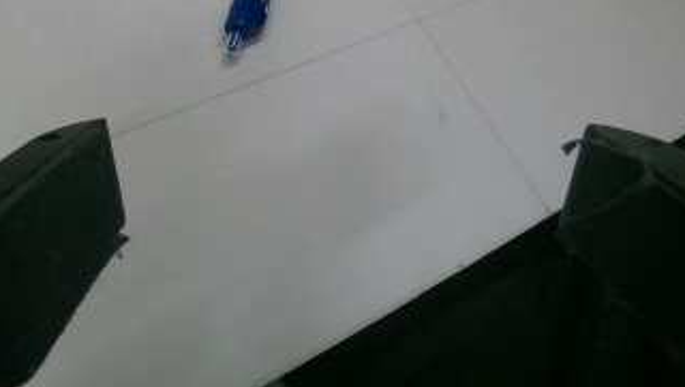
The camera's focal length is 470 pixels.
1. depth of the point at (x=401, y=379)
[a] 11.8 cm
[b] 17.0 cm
[b]
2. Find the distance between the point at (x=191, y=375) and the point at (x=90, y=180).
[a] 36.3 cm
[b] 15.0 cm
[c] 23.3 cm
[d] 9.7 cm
[d]
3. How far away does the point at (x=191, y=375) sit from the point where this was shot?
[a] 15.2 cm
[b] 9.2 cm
[a]
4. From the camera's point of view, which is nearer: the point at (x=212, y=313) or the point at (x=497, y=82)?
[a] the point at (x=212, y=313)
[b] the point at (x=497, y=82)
[a]
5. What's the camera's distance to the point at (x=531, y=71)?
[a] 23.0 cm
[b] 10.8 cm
[a]
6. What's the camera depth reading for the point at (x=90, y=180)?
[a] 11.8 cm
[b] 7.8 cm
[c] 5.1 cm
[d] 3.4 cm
[b]
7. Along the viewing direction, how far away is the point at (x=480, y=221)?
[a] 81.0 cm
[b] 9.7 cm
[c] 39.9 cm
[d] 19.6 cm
[d]
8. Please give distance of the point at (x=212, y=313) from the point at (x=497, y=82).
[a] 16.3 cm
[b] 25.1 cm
[a]
